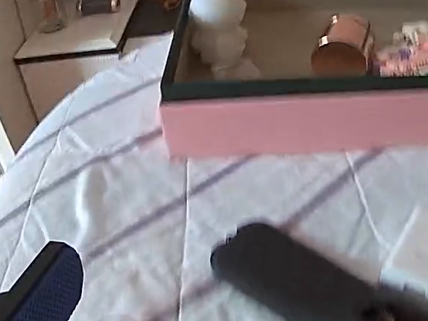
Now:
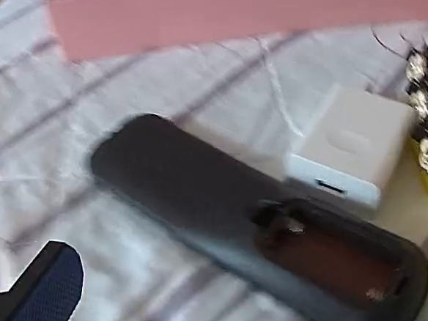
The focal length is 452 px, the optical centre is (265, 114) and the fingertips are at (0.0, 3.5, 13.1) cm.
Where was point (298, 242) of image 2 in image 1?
out of view
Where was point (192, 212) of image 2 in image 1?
[308, 308]
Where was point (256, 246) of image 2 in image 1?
out of view
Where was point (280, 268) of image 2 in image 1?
out of view
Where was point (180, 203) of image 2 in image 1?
[298, 300]
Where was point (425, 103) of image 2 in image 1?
out of view
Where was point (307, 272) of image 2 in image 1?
out of view
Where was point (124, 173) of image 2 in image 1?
[248, 273]
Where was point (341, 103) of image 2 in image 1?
[421, 223]
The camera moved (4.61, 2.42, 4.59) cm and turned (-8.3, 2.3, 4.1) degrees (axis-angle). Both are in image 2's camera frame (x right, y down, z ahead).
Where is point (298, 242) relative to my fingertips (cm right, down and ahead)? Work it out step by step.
In image 1: out of view, so can't triangulate
Depth ≈ 15.5 cm
Right of the camera = (x − centre x) × depth ÷ focal length = (298 − 265) × 15.5 ÷ 452 = 1.1 cm
Down from the camera = (y − centre y) × depth ÷ focal length = (242 − 114) × 15.5 ÷ 452 = 4.4 cm
Offset = (right, down, depth) − fingertips = (1.1, 4.4, 15.5) − (0.0, 3.5, 13.1) = (1.1, 0.9, 2.4) cm
Between the fingers? no
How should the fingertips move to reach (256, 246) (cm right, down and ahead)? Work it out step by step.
In image 1: out of view, so can't triangulate
Depth ≈ 15.2 cm
Right of the camera ≈ -0.3 cm
Down from the camera ≈ 4.6 cm
Offset = (right, down, depth) − fingertips = (-0.3, 4.6, 15.2) − (0.0, 3.5, 13.1) = (-0.3, 1.1, 2.1) cm
Between the fingers? no
